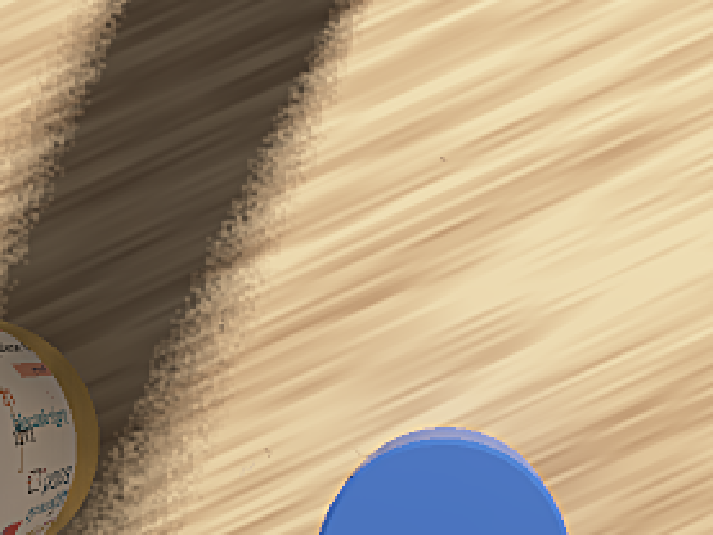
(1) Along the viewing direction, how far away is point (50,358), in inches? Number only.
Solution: 9.6
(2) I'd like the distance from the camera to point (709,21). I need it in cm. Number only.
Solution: 24.3
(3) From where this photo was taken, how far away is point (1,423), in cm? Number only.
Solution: 20.3
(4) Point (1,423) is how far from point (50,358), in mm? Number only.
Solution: 43
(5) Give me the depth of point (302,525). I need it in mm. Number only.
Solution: 244
